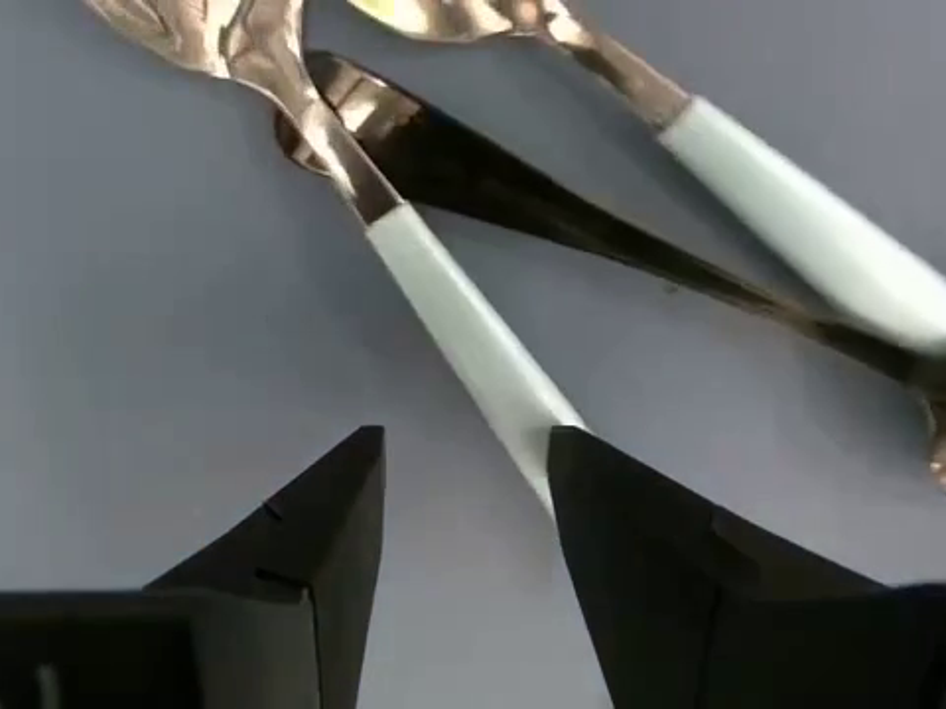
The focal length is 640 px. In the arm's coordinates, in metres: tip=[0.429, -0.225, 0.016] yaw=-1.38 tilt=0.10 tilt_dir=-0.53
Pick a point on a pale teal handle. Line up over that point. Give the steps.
Pale teal handle: at (466, 337)
Going straight down, the gripper lands at: (470, 418)
Error right in the picture ~ -0.002 m
Error up in the picture ~ 0.020 m
Picture right, in the arm's axes = (cos(yaw), sin(yaw)) = (cos(-1.38), sin(-1.38)) = (0.190, -0.982)
Picture up, in the arm's axes = (-sin(yaw), cos(yaw)) = (0.982, 0.190)
Move = error right * picture right + error up * picture up = -0.002 * (0.190, -0.982) + 0.020 * (0.982, 0.190) = (0.019, 0.006) m
New position = tip + move = (0.429, -0.225) + (0.019, 0.006) = (0.448, -0.219) m
Length of the move = sqrt(0.019**2 + 0.006**2) = 0.01992 m
Lined up before moving (within 0.02 m)? 0.01992 < 0.02, so yes
